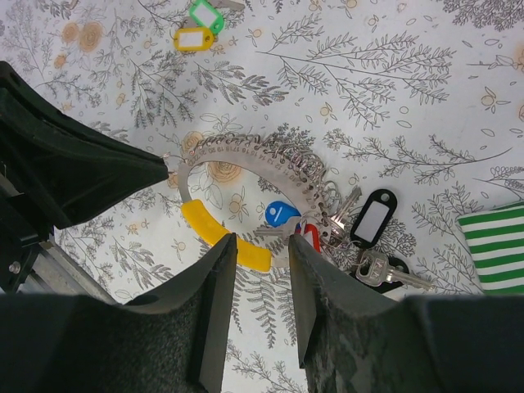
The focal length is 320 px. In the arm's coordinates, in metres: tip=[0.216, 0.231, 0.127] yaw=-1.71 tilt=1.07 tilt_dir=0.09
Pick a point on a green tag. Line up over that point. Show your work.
Green tag: pixel (202, 12)
Where the gripper would land: (322, 243)
Error right in the image ~ -0.114 m
Error up in the image ~ 0.235 m
Image right, in the arm's axes = (cos(yaw), sin(yaw)) = (cos(-1.71), sin(-1.71)) = (-0.139, -0.990)
Image up, in the arm's axes = (-sin(yaw), cos(yaw)) = (0.990, -0.139)
Move = error right * image right + error up * image up = -0.114 * (-0.139, -0.990) + 0.235 * (0.990, -0.139) = (0.248, 0.080) m
New position = tip + move = (0.216, 0.231) + (0.248, 0.080) = (0.464, 0.311) m
Distance to move = sqrt(0.248**2 + 0.080**2) = 0.261 m
Lined up already (within 0.02 m)? 0.261 >= 0.02, so no
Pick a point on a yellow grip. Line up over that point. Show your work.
Yellow grip: pixel (254, 257)
Where the gripper would land: (322, 243)
Error right in the image ~ -0.042 m
Error up in the image ~ -0.010 m
Image right, in the arm's axes = (cos(yaw), sin(yaw)) = (cos(-1.71), sin(-1.71)) = (-0.139, -0.990)
Image up, in the arm's axes = (-sin(yaw), cos(yaw)) = (0.990, -0.139)
Move = error right * image right + error up * image up = -0.042 * (-0.139, -0.990) + (-0.010) * (0.990, -0.139) = (-0.004, 0.043) m
New position = tip + move = (0.216, 0.231) + (-0.004, 0.043) = (0.212, 0.274) m
Distance to move = sqrt((-0.004)**2 + 0.043**2) = 0.043 m
Lined up already (within 0.02 m)? 0.043 >= 0.02, so no
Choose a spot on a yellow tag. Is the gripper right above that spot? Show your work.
Yellow tag: pixel (191, 38)
Where the gripper would land: (322, 243)
Error right in the image ~ -0.125 m
Error up in the image ~ 0.208 m
Image right, in the arm's axes = (cos(yaw), sin(yaw)) = (cos(-1.71), sin(-1.71)) = (-0.139, -0.990)
Image up, in the arm's axes = (-sin(yaw), cos(yaw)) = (0.990, -0.139)
Move = error right * image right + error up * image up = -0.125 * (-0.139, -0.990) + 0.208 * (0.990, -0.139) = (0.223, 0.095) m
New position = tip + move = (0.216, 0.231) + (0.223, 0.095) = (0.439, 0.326) m
Distance to move = sqrt(0.223**2 + 0.095**2) = 0.242 m
Lined up (within 0.02 m)? 0.242 >= 0.02, so no
